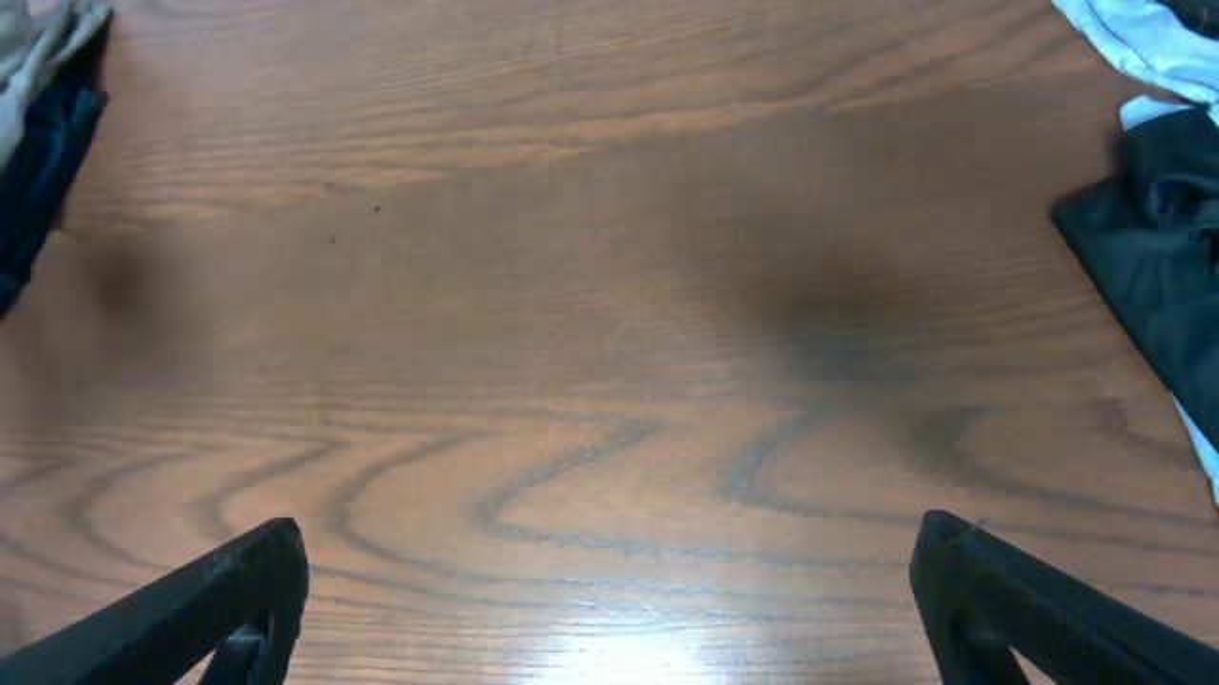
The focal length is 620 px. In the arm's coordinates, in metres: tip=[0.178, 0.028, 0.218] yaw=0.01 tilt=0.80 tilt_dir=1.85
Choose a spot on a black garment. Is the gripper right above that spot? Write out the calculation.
Black garment: at (1139, 221)
Where the gripper would land: (728, 557)
Offset right in the picture ≈ 0.201 m
Offset up in the picture ≈ 0.149 m
Picture right, in the arm's axes = (cos(yaw), sin(yaw)) = (cos(0.01), sin(0.01)) = (1.000, 0.010)
Picture up, in the arm's axes = (-sin(yaw), cos(yaw)) = (-0.010, 1.000)
Move = offset right × picture right + offset up × picture up = 0.201 × (1.000, 0.010) + 0.149 × (-0.010, 1.000) = (0.200, 0.151) m
New position = tip + move = (0.178, 0.028) + (0.200, 0.151) = (0.378, 0.179) m
Distance to move = √(0.200² + 0.151²) = 0.251 m
Lined up (within 0.02 m)? 0.251 ≥ 0.02, so no
